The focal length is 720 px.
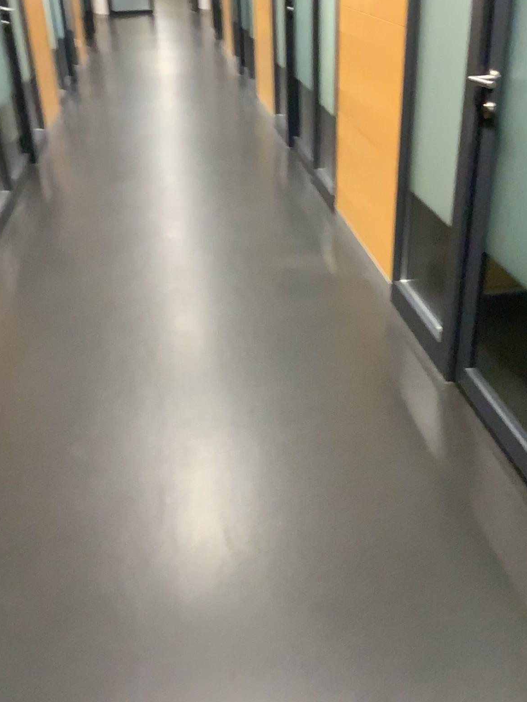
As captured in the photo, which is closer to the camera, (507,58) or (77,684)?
(77,684)

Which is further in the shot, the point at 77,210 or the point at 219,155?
the point at 219,155

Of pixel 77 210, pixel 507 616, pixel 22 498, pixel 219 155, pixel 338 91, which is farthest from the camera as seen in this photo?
pixel 219 155

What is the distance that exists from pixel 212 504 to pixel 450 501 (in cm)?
65

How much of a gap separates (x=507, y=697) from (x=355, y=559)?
0.46 m

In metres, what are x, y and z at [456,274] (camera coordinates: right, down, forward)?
(0.60, -0.24, 2.23)

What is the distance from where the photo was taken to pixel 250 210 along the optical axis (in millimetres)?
4046

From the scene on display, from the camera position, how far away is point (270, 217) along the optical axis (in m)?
3.95

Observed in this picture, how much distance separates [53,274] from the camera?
11.1 feet

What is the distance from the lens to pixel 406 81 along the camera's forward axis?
99.4 inches

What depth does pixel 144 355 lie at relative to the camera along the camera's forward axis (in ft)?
8.98

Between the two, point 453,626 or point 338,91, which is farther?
point 338,91

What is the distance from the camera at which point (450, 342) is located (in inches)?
92.7

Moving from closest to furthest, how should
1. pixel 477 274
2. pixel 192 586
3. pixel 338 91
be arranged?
pixel 192 586, pixel 477 274, pixel 338 91

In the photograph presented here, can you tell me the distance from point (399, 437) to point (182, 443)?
26.6 inches

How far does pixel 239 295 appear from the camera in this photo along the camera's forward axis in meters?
3.15

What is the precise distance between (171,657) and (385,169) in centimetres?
199

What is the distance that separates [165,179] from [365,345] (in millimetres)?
2317

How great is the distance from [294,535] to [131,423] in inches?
28.6

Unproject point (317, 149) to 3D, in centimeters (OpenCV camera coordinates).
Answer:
(31, -117, 411)

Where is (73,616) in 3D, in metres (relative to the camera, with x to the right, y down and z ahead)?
(-0.44, 0.62, 1.71)

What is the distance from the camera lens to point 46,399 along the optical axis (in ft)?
8.19

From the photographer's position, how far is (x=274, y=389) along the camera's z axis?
2.52 metres
